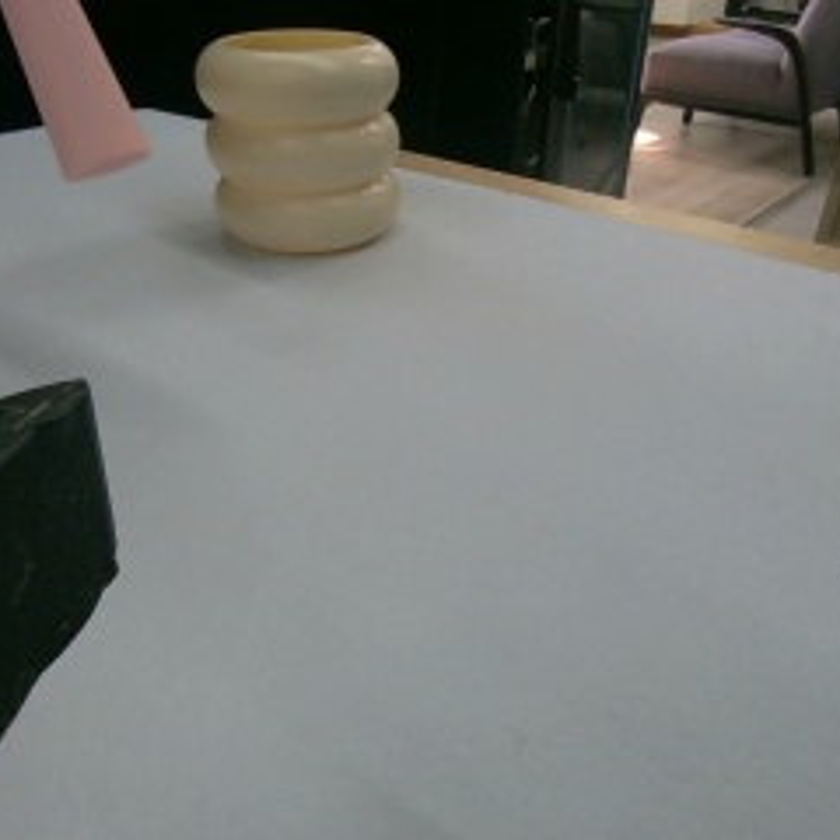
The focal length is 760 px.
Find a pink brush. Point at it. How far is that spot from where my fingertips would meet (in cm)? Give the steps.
Where the fingertips would meet: at (489, 464), depth ≈ 11.2 cm
Pink brush: at (99, 138), depth ≈ 24.4 cm
Forward = object depth − fingertip depth = 24.4 − 11.2 = 13.2 cm
Right of the fingertips ≈ -11.5 cm
Down from the fingertips ≈ -9.7 cm
Total distance = √(forward² + right² + down²) = √(13.2² + (-11.5)² + (-9.7)²) = 20.0 cm
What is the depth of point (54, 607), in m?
0.08
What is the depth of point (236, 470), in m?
0.25
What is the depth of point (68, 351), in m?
0.32
